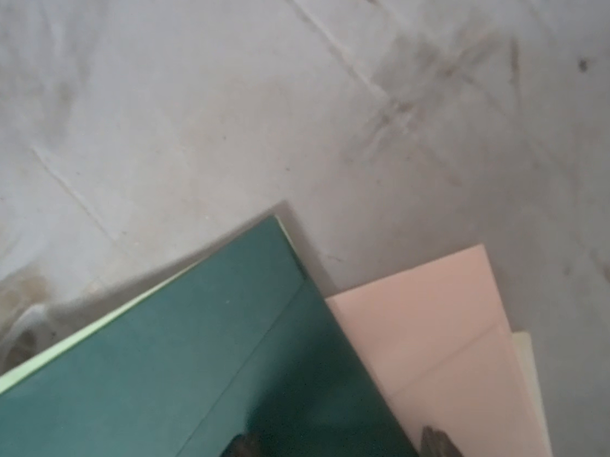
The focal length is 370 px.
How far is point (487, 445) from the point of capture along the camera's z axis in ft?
0.28

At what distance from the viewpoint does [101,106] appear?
0.313ft

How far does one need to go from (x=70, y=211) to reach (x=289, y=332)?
6.6cm

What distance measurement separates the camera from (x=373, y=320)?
3.40 inches

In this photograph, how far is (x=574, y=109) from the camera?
0.227 ft

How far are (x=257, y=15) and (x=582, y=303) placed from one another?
92 millimetres

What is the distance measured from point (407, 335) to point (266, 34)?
7.1cm

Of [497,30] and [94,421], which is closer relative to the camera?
[497,30]

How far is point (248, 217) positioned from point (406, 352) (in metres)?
0.05

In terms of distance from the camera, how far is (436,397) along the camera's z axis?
0.09 m

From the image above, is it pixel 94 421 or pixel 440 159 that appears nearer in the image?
pixel 440 159

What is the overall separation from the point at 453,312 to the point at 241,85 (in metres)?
0.07

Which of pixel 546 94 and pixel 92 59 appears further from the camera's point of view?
pixel 92 59

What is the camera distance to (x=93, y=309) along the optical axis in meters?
0.11

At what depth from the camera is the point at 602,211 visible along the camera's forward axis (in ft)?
0.23

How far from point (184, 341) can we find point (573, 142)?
9.7 centimetres

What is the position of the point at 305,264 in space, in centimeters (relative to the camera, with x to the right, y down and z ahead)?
(0.1, 0.8, 9.0)

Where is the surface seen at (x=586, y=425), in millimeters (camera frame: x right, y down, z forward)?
(67, 44, 80)

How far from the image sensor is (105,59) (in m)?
0.09

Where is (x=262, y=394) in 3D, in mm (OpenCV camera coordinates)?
(-10, 39, 92)

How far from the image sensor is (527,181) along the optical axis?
0.242 ft
